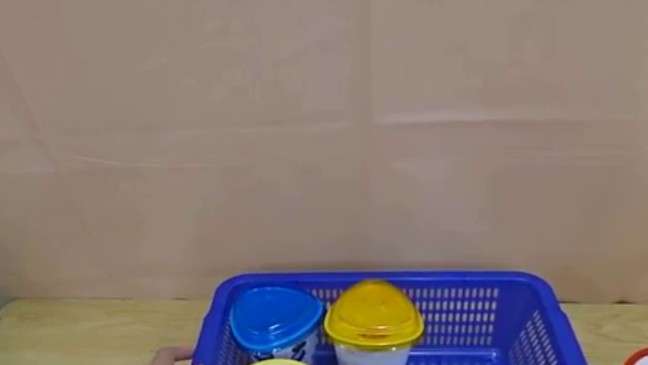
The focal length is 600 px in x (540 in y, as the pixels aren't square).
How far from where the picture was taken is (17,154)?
0.612 metres

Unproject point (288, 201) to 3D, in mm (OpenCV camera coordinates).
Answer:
(-38, 24, 649)

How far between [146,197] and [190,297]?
19.3 cm

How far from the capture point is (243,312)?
1.897 feet

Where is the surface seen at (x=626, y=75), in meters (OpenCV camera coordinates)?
(0.262, -0.100, 0.547)

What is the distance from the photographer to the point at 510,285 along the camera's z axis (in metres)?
0.620

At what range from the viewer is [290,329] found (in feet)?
1.875

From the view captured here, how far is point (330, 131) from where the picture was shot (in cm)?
58.8

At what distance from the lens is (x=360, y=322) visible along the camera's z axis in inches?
22.13

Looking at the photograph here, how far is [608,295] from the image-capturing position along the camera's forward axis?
2.364 feet

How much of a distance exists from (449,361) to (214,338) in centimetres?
26.5

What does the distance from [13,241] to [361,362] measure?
44.4cm

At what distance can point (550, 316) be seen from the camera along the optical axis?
565 millimetres

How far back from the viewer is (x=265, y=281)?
610mm

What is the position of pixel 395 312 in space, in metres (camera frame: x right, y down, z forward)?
(0.069, 0.139, 0.562)
